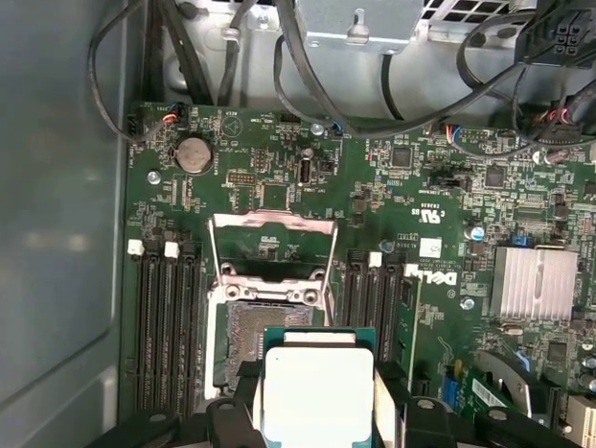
Query: From the camera, how far is point x=563, y=93?
Result: Estimated at 226 mm.
Query: distance from the cpu near x=317, y=392 to the finned silver heatsink near x=533, y=281?
Result: 161 mm
Query: Point x=579, y=129 or point x=69, y=223, which one's closer?
Result: The nearer one is point x=69, y=223.
Query: Q: distance between point x=389, y=215 and the open motherboard socket near x=245, y=326?
Result: Roughly 111 mm.
Query: If you measured from the camera, would the finned silver heatsink near x=533, y=281 or the cpu near x=317, y=392 be closer?
Result: The closer one is the cpu.
